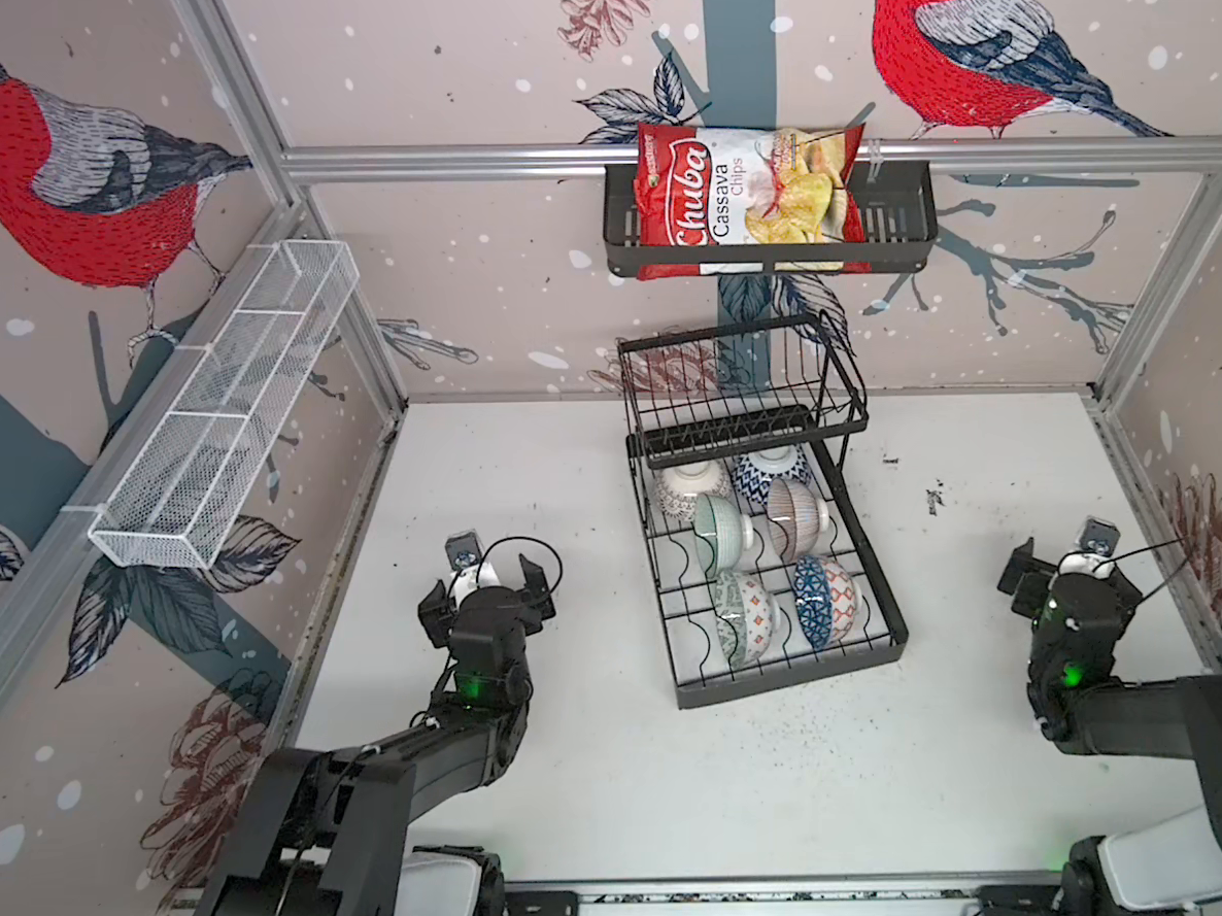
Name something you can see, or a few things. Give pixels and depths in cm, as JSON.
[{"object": "white red dotted bowl", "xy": [681, 487], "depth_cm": 103.5}, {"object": "orange and blue patterned bowl", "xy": [756, 471], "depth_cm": 104.7}, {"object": "maroon striped bowl", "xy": [796, 519], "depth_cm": 95.1}, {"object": "white wire mesh basket", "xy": [167, 502], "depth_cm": 70.9}, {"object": "red cassava chips bag", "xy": [699, 184], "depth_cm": 88.8}]
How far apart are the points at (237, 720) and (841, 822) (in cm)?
71.1
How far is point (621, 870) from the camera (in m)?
0.777
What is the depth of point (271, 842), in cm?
44.1
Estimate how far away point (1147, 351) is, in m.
1.172
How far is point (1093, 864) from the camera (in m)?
0.664
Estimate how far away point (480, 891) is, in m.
0.652
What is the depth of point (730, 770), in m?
0.850
